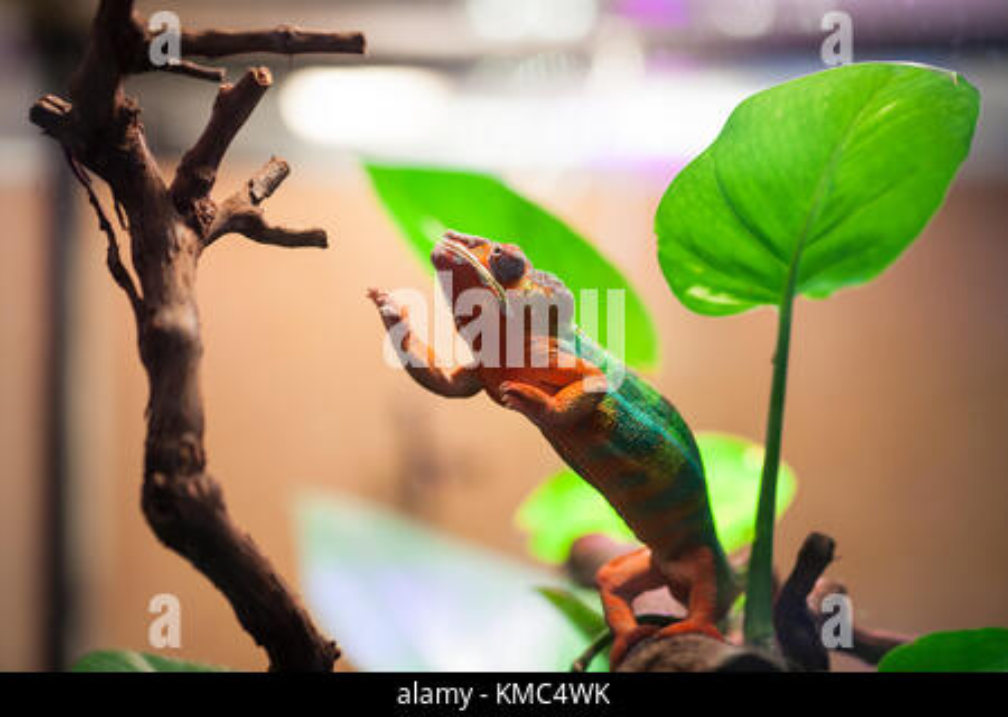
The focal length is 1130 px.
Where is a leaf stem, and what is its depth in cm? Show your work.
Pixel: (767, 496)
Edges: (753, 644), (794, 272)
Apparent size = √((794 - 753)² + (644 - 272)²) = 374 px
Real size ≈ 15.2 cm
Distance = focal length × real size / apparent size = 1130 × 15.2 / 374 = 45.9 cm
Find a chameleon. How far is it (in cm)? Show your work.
Pixel: (583, 429)
Edges: (440, 240), (722, 617)
Apparent size = √((722 - 440)² + (617 - 240)²) = 471 px
Real size ≈ 17.8 cm
Distance = focal length × real size / apparent size = 1130 × 17.8 / 471 = 42.7 cm
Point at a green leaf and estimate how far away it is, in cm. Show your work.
Pixel: (814, 184)
Edges: (666, 276), (973, 88)
Apparent size = √((973 - 666)² + (276 - 88)²) = 360 px
Real size ≈ 13.7 cm
Distance = focal length × real size / apparent size = 1130 × 13.7 / 360 = 43.0 cm
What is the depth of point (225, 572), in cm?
37.3
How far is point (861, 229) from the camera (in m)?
0.446
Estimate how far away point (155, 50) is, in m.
0.380
